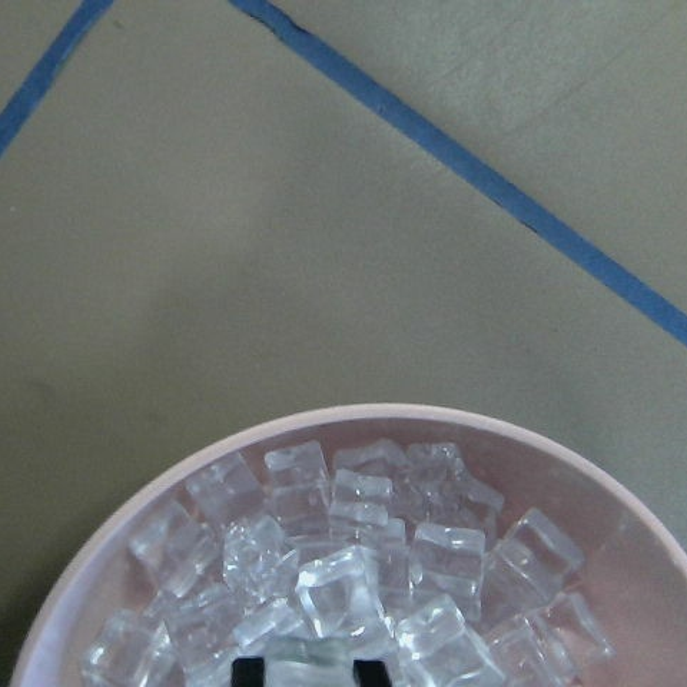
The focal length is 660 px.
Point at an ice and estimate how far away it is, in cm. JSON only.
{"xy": [445, 554], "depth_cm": 21.7}
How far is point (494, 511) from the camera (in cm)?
22.4
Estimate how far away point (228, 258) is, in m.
0.268
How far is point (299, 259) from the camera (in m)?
0.269
